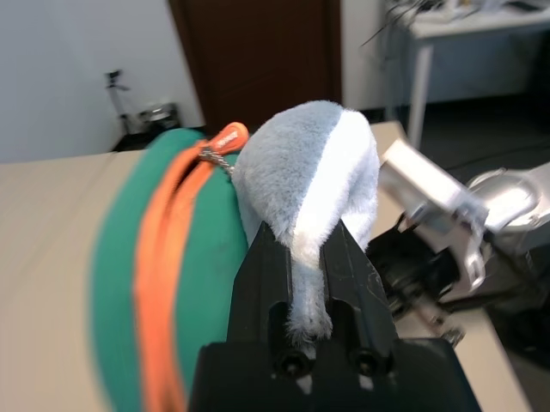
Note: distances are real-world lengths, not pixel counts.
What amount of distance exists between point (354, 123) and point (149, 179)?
0.10m

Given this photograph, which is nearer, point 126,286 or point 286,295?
point 286,295

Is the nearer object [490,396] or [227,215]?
[227,215]

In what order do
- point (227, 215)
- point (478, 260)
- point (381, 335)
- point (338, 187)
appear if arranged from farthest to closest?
point (478, 260) > point (227, 215) > point (338, 187) > point (381, 335)

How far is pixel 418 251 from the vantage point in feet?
0.72

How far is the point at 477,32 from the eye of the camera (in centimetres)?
126.6

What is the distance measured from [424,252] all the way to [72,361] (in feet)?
1.24

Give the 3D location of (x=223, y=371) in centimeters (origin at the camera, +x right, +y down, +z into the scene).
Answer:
(-1.0, 3.0, 6.1)

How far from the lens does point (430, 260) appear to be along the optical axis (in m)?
0.22

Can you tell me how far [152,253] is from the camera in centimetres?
14.4

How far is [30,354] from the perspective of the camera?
1.246 ft

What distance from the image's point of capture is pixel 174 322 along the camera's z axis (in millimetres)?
137

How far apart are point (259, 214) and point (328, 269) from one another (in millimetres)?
37

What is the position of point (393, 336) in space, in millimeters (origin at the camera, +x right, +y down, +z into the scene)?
(26, 28, 74)

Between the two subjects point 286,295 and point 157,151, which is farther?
point 157,151

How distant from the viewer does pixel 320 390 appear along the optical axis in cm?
5.8

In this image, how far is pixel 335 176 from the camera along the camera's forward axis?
0.12 metres

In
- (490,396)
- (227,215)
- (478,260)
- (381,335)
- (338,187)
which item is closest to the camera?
(381,335)

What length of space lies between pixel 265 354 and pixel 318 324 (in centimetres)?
3.6

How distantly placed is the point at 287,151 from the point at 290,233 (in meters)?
0.03

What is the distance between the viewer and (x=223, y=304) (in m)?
0.14

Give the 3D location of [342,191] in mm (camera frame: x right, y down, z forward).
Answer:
(22, -5, 114)

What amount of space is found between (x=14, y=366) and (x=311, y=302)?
16.93 inches
